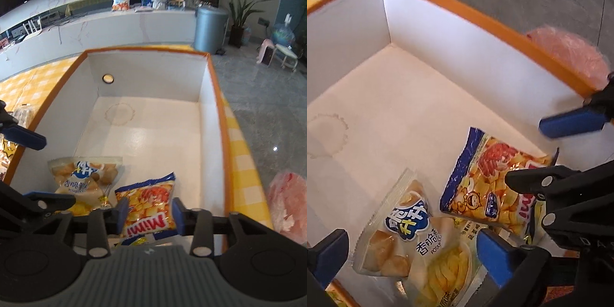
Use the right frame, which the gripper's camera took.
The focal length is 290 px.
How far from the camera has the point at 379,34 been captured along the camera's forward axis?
0.30 m

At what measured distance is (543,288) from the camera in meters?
0.08

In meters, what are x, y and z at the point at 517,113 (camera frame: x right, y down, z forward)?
(0.058, -0.039, 0.279)

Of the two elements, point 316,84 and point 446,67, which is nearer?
point 316,84

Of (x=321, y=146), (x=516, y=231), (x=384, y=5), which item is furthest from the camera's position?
(x=384, y=5)

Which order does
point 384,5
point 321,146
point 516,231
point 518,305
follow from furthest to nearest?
point 384,5 > point 321,146 > point 516,231 > point 518,305

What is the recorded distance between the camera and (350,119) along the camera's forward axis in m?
0.27

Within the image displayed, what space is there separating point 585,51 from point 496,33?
48.4cm

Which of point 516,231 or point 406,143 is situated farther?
point 406,143

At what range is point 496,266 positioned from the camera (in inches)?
4.54

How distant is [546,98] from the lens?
24.5 centimetres

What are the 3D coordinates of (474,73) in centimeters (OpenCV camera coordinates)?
(1.6, -8.4, 29.6)

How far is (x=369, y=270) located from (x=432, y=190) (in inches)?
3.68

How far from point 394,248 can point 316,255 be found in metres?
0.09

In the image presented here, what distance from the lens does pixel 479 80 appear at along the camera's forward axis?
11.65 inches

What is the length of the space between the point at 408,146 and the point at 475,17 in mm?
133

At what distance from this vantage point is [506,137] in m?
0.28

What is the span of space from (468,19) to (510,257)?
0.689 ft

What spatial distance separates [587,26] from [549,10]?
0.17m

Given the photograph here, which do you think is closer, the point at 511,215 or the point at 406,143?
the point at 511,215

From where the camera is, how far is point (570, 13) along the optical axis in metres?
1.07

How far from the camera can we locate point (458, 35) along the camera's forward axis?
265 millimetres

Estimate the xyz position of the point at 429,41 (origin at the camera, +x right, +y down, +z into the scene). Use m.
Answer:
(-0.031, -0.124, 0.299)
